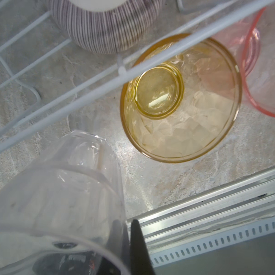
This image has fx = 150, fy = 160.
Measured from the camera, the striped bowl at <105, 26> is 116 mm away.
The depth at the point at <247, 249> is 311 mm.
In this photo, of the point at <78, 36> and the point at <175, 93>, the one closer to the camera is the point at <78, 36>.
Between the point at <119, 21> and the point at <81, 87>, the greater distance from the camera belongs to the point at <81, 87>.
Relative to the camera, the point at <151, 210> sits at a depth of 266 mm.
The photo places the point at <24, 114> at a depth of 193 mm.
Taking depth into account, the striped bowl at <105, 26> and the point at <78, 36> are 28 mm apart.
